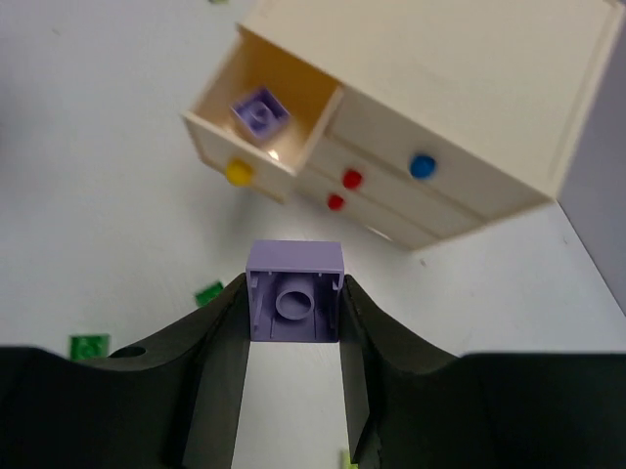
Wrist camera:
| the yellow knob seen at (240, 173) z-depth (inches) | 9.9 |
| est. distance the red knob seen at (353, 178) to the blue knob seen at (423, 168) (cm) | 8.6 |
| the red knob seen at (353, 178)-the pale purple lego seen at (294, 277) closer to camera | pale purple lego |
